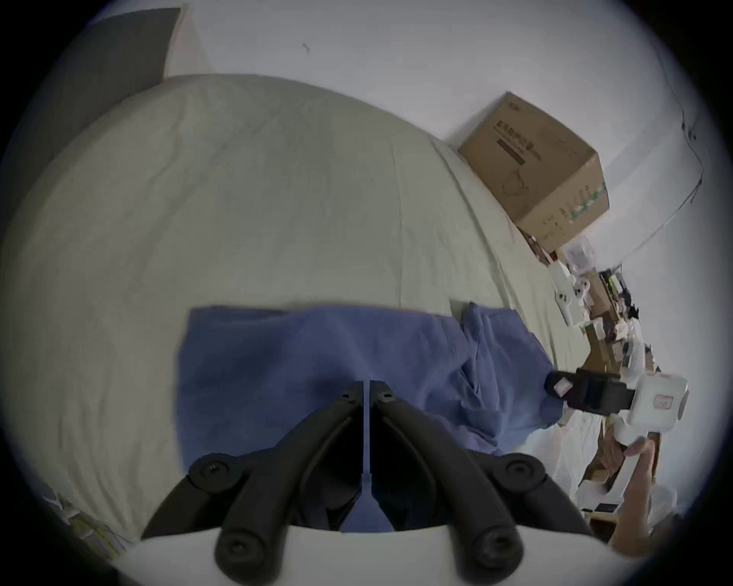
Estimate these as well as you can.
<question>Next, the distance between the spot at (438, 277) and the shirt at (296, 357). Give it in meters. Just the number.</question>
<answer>0.196</answer>
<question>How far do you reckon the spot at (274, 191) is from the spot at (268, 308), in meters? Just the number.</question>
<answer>0.141</answer>
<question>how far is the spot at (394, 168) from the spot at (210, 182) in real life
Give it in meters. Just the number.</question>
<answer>0.328</answer>
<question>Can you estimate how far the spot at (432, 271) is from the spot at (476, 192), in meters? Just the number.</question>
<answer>0.532</answer>
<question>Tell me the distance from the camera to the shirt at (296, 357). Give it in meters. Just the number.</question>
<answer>0.139</answer>
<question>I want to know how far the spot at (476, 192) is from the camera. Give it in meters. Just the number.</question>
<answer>0.604</answer>
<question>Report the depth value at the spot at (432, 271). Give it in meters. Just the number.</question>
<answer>0.265</answer>
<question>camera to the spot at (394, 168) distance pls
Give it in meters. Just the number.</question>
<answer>0.380</answer>
